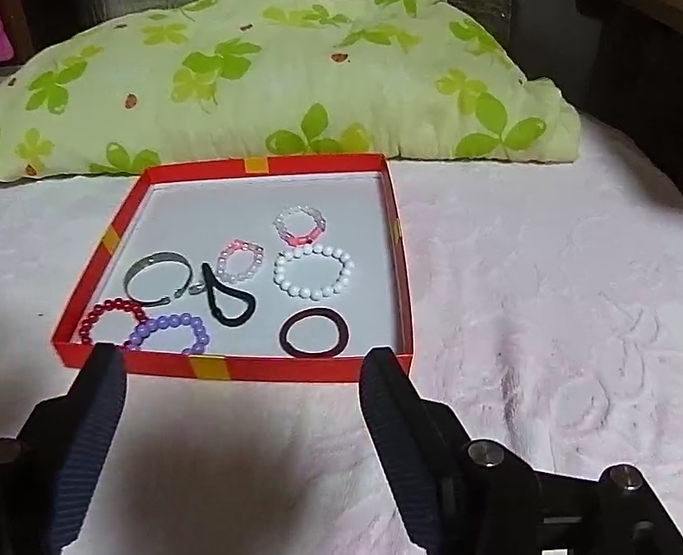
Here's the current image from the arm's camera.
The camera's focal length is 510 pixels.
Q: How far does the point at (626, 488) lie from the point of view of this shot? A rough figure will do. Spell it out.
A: Three inches
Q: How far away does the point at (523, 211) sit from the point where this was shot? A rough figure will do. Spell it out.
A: Twenty inches
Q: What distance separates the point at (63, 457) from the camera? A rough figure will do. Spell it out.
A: Three inches
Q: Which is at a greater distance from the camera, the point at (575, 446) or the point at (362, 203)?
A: The point at (362, 203)
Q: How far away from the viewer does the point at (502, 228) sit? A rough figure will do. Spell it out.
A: Nineteen inches
